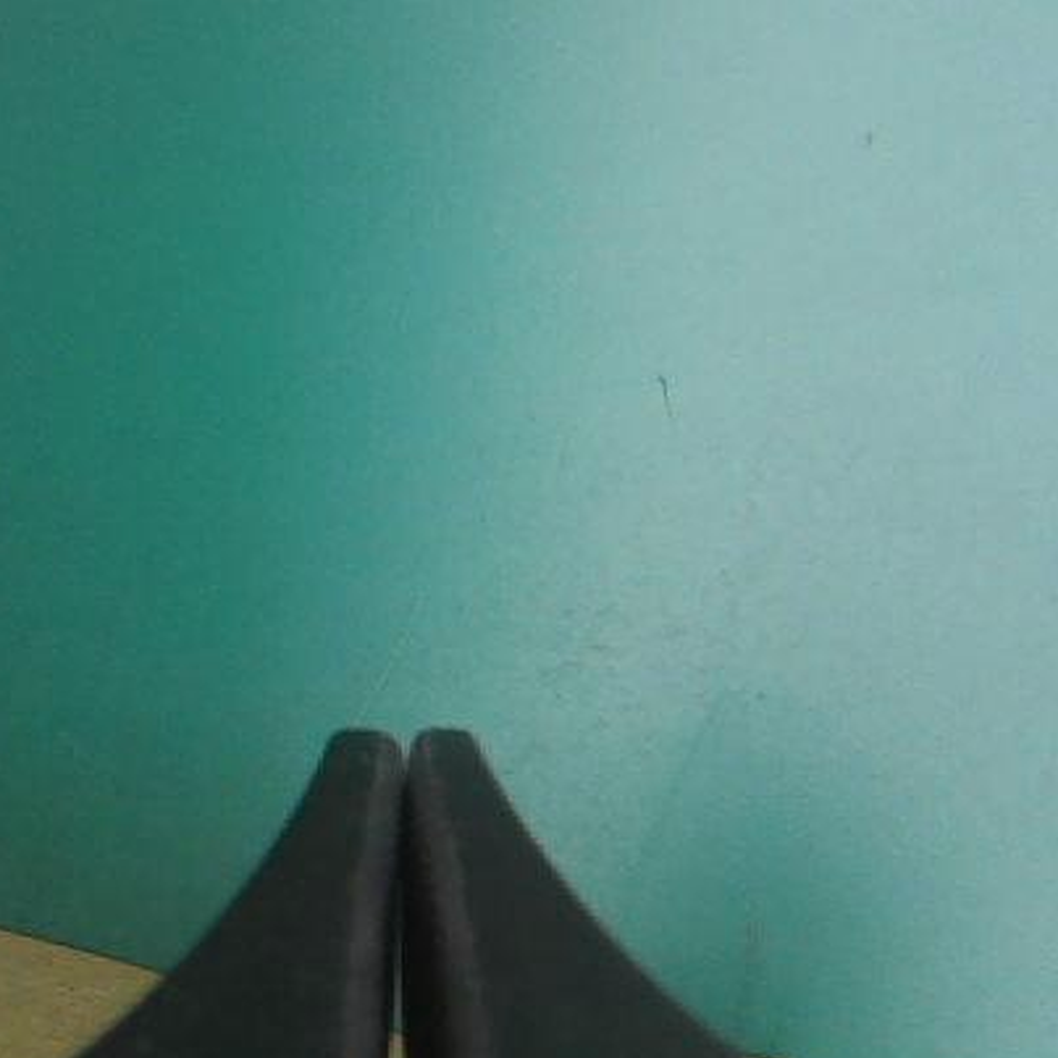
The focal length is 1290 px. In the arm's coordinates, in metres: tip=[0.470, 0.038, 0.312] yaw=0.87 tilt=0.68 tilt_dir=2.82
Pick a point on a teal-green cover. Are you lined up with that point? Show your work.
Teal-green cover: pixel (337, 305)
Spot straight below the gripper: (638, 830)
Offset right in the picture ≈ -0.085 m
Offset up in the picture ≈ 0.153 m
Picture right, in the arm's axes = (cos(yaw), sin(yaw)) = (cos(0.87), sin(0.87)) = (0.645, 0.764)
Picture up, in the arm's axes = (-sin(yaw), cos(yaw)) = (-0.764, 0.645)
Move = offset right * picture right + offset up * picture up = -0.085 * (0.645, 0.764) + 0.153 * (-0.764, 0.645) = (-0.172, 0.034) m
Goal = tip + move = (0.470, 0.038) + (-0.172, 0.034) = (0.298, 0.072) m
Length of the move = sqrt((-0.172)^2 + 0.034^2) = 0.175 m
Lined up (within 0.02 m)? 0.175 >= 0.02, so no
